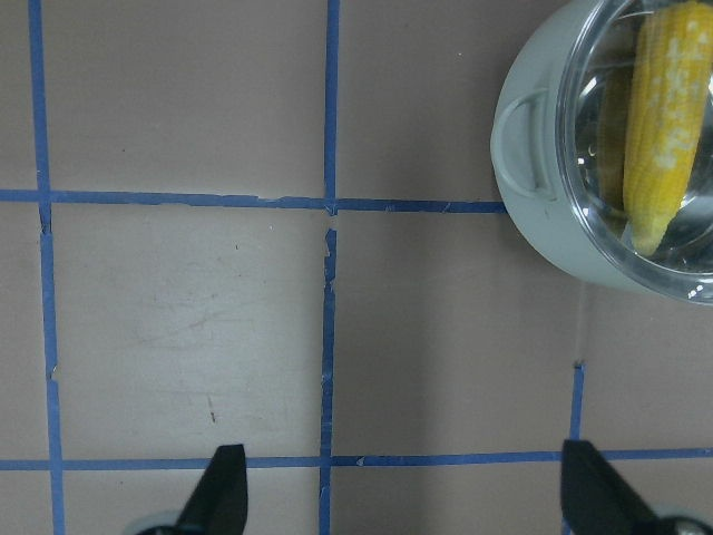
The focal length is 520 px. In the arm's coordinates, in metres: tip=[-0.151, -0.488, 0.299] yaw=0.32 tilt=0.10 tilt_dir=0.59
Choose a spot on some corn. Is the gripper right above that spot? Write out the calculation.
Corn: pixel (674, 45)
Going straight down, the gripper lands at: (343, 305)
Offset right in the image ≈ 0.234 m
Offset up in the image ≈ 0.193 m
Image right, in the arm's axes = (cos(yaw), sin(yaw)) = (cos(0.32), sin(0.32)) = (0.949, 0.315)
Image up, in the arm's axes = (-sin(yaw), cos(yaw)) = (-0.315, 0.949)
Move = offset right × image right + offset up × image up = 0.234 × (0.949, 0.315) + 0.193 × (-0.315, 0.949) = (0.161, 0.257) m
Target = tip + move = (-0.151, -0.488) + (0.161, 0.257) = (0.010, -0.231) m
Length of the move = √(0.161² + 0.257²) = 0.303 m
Lined up (within 0.02 m)? 0.303 ≥ 0.02, so no
